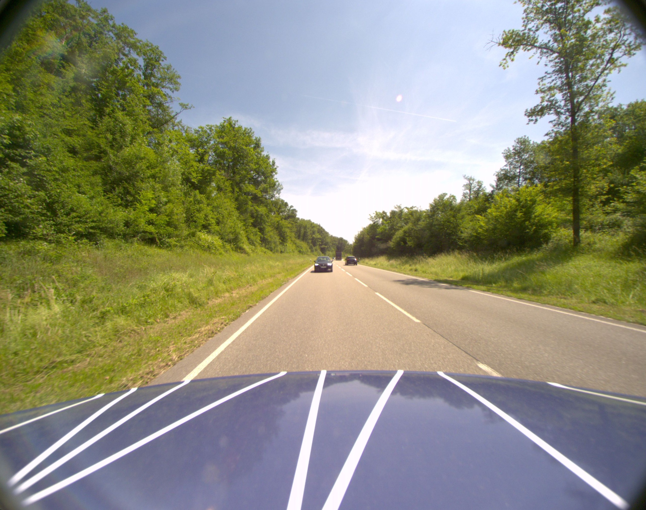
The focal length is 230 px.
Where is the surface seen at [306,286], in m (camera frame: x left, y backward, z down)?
(0.98, -12.45, 1.58)

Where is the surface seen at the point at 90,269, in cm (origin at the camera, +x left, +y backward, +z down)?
(828, -804, 40)

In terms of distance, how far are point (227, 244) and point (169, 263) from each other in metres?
11.0

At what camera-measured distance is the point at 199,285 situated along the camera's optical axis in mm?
8913

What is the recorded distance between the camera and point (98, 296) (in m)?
6.64

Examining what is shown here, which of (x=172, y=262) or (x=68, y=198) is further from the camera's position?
(x=172, y=262)

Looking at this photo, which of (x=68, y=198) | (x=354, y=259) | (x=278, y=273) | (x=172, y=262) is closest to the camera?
(x=68, y=198)

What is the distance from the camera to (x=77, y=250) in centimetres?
843

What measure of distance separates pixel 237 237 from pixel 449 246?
2351 cm

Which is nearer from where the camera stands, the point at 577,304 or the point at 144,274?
the point at 577,304

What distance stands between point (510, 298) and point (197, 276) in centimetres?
1346

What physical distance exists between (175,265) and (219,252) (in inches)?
299

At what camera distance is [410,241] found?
3521cm

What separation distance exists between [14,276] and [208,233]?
656 inches

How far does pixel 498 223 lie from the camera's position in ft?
61.7

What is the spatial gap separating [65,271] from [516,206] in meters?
25.2

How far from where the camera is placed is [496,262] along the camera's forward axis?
1564 centimetres

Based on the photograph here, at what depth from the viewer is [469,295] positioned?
8885 millimetres

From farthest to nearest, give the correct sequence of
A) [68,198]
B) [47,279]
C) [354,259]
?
[354,259]
[68,198]
[47,279]

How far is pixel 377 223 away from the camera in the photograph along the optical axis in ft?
199

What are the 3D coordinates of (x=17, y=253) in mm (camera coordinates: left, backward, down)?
(9457, -6985, -133)

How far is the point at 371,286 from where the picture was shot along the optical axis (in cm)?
1200

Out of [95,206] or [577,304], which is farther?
[95,206]
